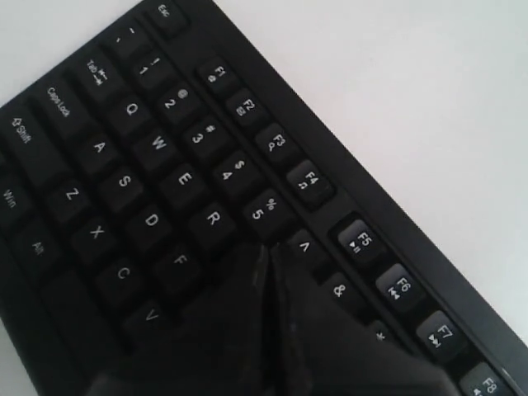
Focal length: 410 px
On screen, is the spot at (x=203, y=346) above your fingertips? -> no
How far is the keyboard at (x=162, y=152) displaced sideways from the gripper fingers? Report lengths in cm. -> 4.0 left
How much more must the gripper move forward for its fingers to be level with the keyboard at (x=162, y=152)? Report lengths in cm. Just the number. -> 5.2
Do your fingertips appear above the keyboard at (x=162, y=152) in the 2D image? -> no
